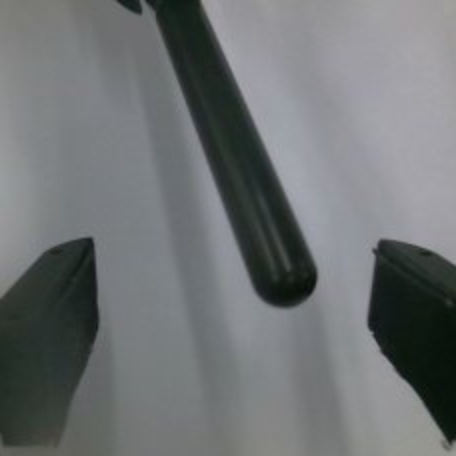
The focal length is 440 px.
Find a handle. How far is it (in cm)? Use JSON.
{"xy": [271, 241], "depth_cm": 7.6}
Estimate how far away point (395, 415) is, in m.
0.140
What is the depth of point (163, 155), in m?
0.161
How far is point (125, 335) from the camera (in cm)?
15.5
